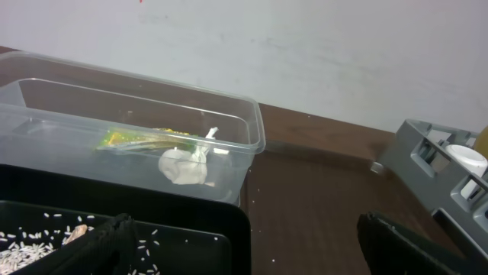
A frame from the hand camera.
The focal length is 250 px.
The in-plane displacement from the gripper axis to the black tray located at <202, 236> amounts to 4.7 cm to the left and 14.4 cm down.
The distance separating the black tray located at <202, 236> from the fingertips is 19.7 cm.
